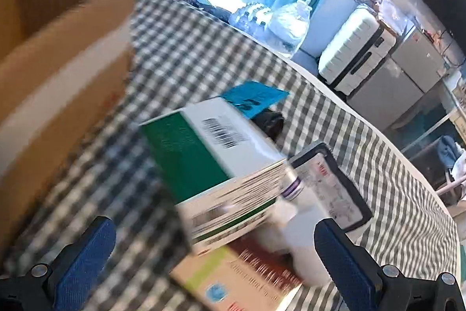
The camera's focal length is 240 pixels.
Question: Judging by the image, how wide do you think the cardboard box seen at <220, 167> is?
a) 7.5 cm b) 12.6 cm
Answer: a

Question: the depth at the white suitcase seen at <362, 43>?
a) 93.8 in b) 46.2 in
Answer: b

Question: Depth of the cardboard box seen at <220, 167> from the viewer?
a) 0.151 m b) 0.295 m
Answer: a

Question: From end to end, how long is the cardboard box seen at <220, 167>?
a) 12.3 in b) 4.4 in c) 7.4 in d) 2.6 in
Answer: b

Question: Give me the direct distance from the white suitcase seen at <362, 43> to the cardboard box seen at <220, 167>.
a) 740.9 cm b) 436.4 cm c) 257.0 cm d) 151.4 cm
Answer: d

